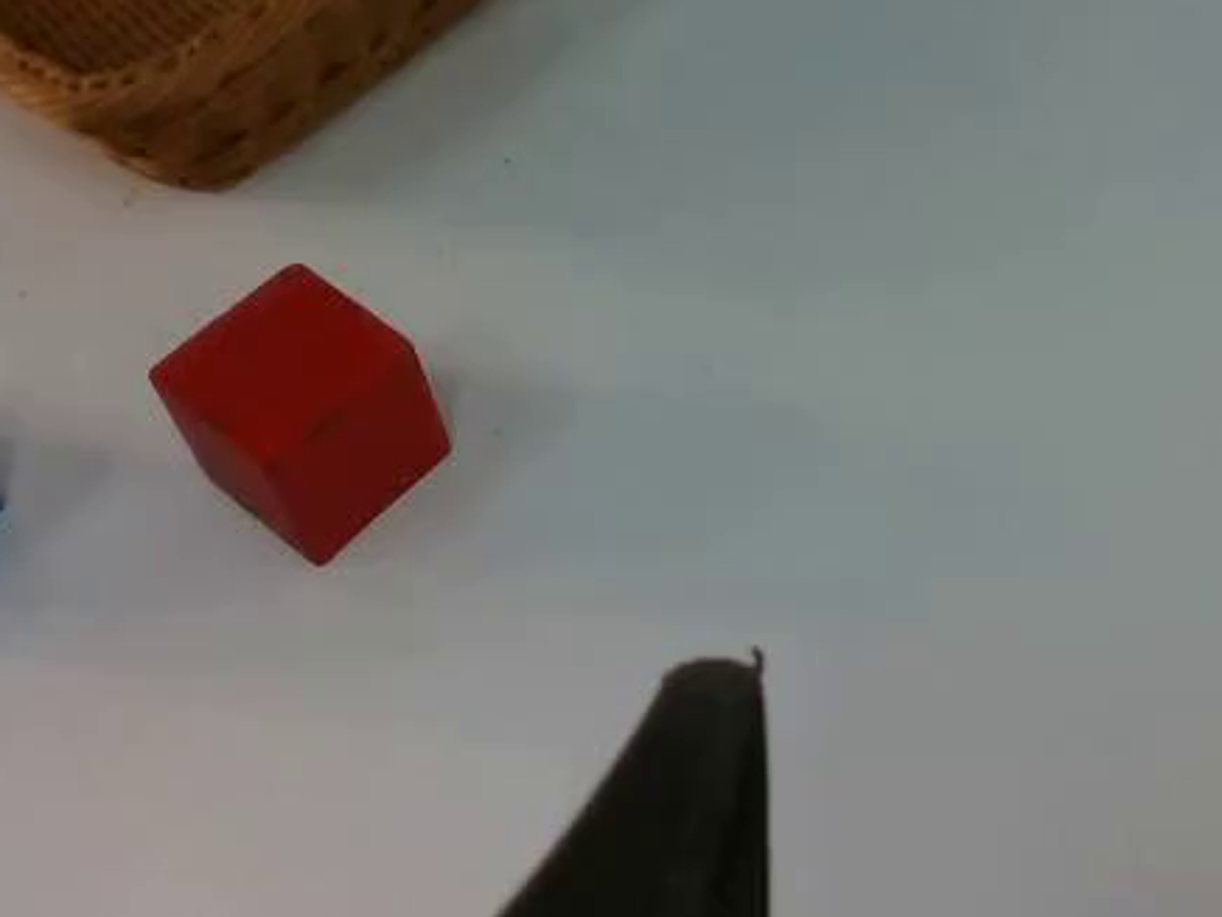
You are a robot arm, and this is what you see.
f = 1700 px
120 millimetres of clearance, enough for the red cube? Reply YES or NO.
YES.
